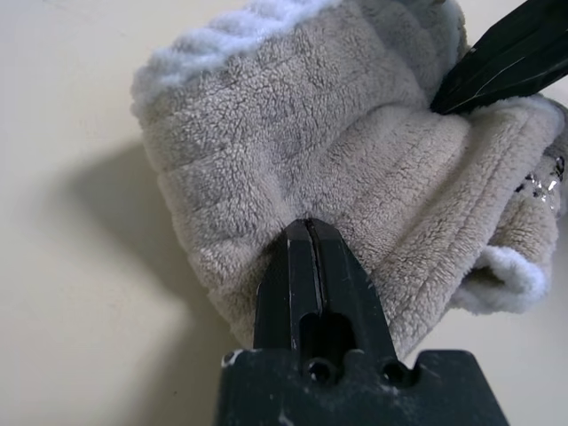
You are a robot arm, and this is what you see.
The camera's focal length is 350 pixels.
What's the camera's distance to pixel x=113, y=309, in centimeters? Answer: 10.3 centimeters.
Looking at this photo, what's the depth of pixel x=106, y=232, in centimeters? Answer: 11.3 centimeters.
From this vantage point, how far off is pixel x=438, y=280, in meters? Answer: 0.104 meters.
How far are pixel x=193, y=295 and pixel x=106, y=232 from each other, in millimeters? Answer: 35 millimeters.
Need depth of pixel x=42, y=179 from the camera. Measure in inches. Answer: 4.6 inches.
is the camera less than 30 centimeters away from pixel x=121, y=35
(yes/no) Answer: Yes.
